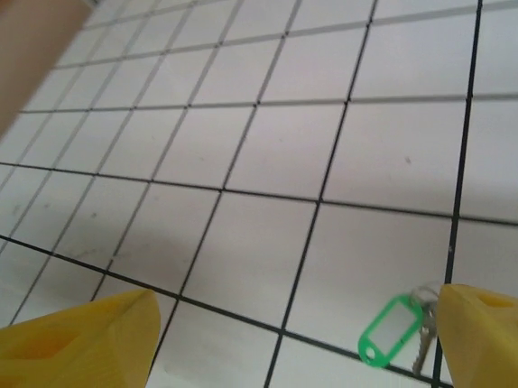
> To push the green tag at (400, 319) off the farther of the photo's left and right edges, which side of it do I poke, left or right?
Right.
> If someone wants the gripper to back off from the small key at (428, 333), which way, left or right, should they move it in the camera's view?
Left.
> If the robot turned its wrist camera as little as possible so that the green tag at (400, 319) ended up dead centre, would it turn right or left?
Right.
